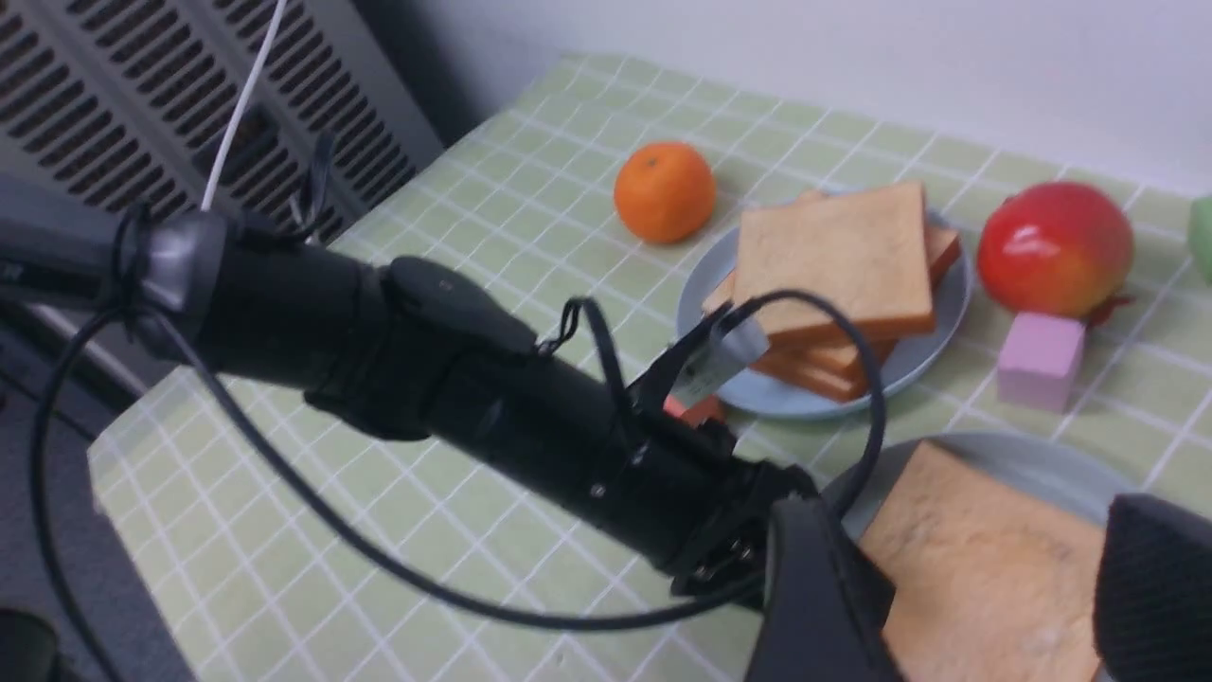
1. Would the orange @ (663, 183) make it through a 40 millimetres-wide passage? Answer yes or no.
no
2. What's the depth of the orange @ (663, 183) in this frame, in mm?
roughly 625 millimetres
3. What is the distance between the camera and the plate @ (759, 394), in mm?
roughly 537 millimetres
